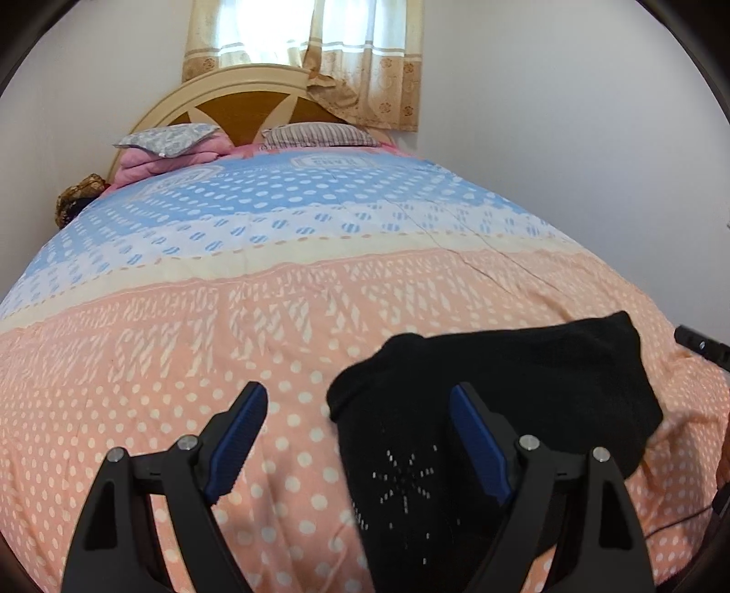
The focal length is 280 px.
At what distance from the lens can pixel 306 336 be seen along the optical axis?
25.0 centimetres

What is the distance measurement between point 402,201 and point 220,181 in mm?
551

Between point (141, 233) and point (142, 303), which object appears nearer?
point (142, 303)

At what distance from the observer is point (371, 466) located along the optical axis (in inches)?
5.04

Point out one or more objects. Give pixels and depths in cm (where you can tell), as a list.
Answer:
- bed (183, 365): 22.9 cm
- black pants (502, 401)

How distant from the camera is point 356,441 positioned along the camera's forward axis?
0.141 metres

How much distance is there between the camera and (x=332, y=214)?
1.628 ft

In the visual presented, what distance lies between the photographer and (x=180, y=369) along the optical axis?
0.225 m

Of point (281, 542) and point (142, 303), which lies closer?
point (281, 542)

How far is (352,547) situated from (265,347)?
0.179 m

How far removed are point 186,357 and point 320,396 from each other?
0.474ft

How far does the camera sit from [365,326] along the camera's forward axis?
25.7 cm

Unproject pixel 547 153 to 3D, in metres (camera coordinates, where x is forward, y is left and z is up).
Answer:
(0.959, -0.919, 0.769)

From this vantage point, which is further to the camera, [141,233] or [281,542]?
[141,233]

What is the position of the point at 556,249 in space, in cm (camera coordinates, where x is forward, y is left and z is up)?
(48.2, -42.8, 13.5)

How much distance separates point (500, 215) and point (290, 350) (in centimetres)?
60.1

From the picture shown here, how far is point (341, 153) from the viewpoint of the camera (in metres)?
1.076

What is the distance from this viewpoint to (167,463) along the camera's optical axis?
2.26 inches
